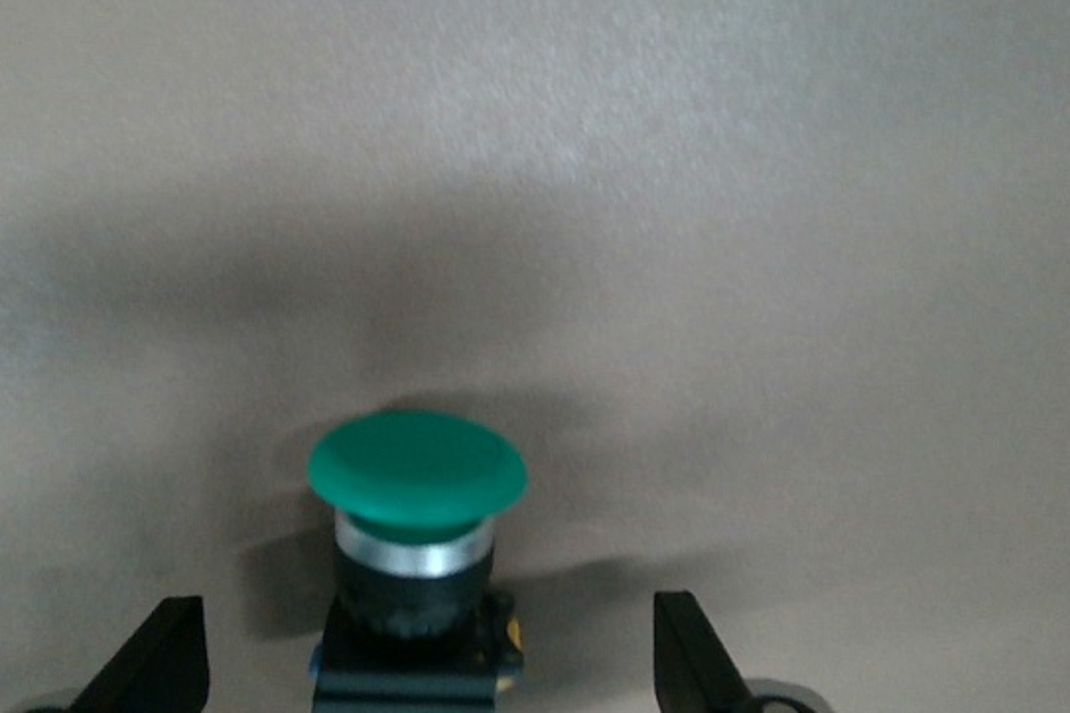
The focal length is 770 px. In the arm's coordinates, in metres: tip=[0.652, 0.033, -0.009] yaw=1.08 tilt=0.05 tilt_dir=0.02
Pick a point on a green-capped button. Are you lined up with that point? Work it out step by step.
Green-capped button: at (420, 475)
Going straight down, the gripper lands at: (429, 607)
Offset right in the image ≈ 0.000 m
Offset up in the image ≈ 0.038 m
Image right, in the arm's axes = (cos(yaw), sin(yaw)) = (cos(1.08), sin(1.08)) = (0.471, 0.882)
Image up, in the arm's axes = (-sin(yaw), cos(yaw)) = (-0.882, 0.471)
Move = offset right × image right + offset up × image up = 0.000 × (0.471, 0.882) + 0.038 × (-0.882, 0.471) = (-0.034, 0.018) m
New position = tip + move = (0.652, 0.033) + (-0.034, 0.018) = (0.618, 0.051) m
Distance to move = √((-0.034)² + 0.018²) = 0.038 m
Lined up (within 0.02 m)? 0.038 ≥ 0.02, so no
